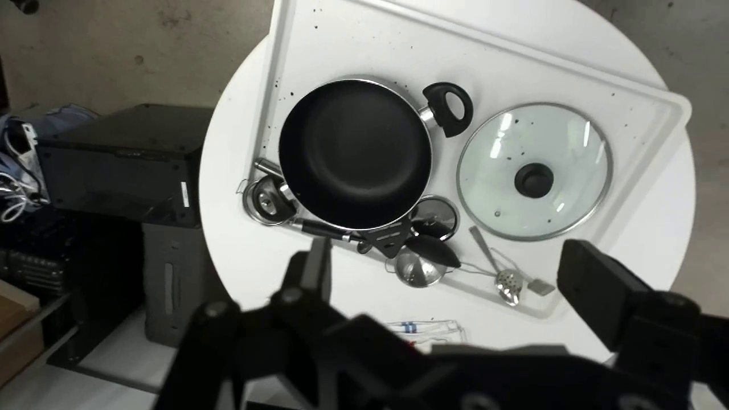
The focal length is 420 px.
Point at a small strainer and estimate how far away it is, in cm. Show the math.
Pixel: (421, 271)
Endpoints: (407, 285), (420, 256)
Span in the image = sqrt((420 - 407)**2 + (285 - 256)**2) = 32 px
Real span ~ 6.5 cm
Distance from the camera = focal length * real span / span in the image = 420 * 6.5 / 32 = 85.3 cm
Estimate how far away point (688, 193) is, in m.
0.688
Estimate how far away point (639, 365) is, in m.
0.085
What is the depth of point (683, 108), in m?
0.623
